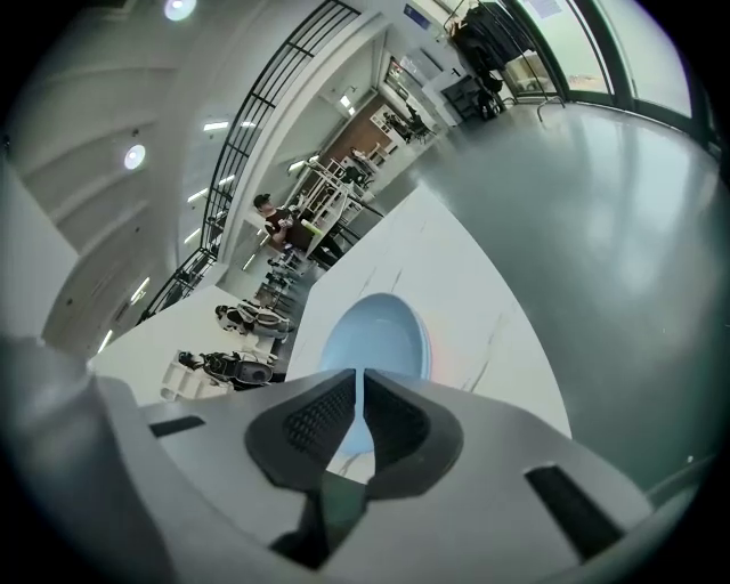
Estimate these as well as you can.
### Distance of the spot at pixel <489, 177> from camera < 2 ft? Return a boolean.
False

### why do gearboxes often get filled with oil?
The oil cuts friction and wear between the gear teeth and helps carry heat away.

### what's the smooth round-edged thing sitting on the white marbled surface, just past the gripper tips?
A plate or shallow dish

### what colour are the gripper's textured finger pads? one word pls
Black

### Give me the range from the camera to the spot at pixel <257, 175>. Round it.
10 ft

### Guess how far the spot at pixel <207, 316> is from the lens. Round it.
10 ft

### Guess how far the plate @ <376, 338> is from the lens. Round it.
1 ft

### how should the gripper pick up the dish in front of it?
Pinch it gently by the rim and keep it level as you lift.

